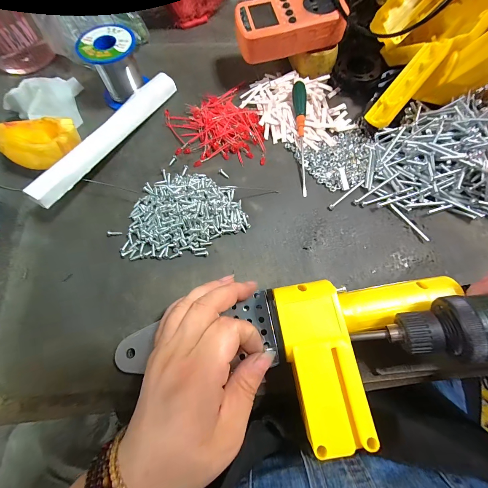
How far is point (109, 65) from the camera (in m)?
0.275
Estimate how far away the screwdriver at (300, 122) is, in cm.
29.4
